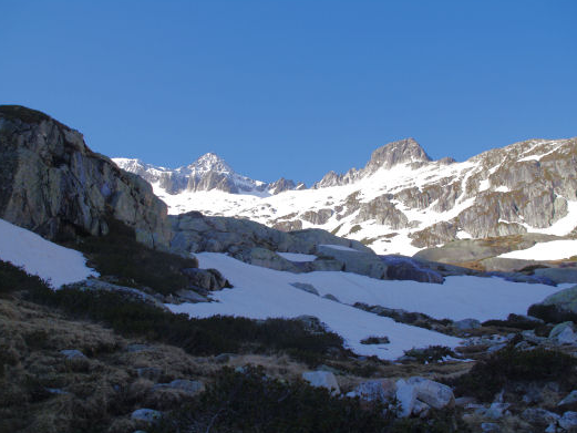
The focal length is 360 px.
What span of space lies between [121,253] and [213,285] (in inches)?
201

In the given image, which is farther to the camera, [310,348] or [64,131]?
[64,131]

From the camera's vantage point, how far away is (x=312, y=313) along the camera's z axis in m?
19.7

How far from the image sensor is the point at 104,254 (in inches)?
682

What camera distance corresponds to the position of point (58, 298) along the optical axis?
9.40 m

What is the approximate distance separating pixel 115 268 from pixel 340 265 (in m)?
33.6

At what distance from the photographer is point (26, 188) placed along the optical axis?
1756 centimetres

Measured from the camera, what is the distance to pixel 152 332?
8438 millimetres

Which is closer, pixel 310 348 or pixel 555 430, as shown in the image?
pixel 555 430

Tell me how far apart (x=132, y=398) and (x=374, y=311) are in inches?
979

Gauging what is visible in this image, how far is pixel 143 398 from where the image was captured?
4688 millimetres

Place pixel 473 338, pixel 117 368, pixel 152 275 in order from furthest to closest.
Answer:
pixel 473 338 → pixel 152 275 → pixel 117 368

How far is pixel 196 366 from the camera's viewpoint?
6.49 m

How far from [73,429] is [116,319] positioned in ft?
18.4

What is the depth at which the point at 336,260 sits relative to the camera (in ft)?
153

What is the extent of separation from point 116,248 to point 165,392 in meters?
15.6

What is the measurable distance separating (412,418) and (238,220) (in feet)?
157

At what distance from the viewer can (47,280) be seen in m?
11.5

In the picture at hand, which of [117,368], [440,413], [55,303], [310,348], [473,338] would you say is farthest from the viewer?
[473,338]

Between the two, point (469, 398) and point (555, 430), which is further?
point (469, 398)

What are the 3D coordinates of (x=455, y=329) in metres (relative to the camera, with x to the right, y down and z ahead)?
(10.13, 6.85, 22.01)

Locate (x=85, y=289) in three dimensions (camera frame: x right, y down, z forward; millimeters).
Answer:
(-5974, 2159, 10793)

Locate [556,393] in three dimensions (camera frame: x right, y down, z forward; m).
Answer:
(4.02, 2.66, 5.44)
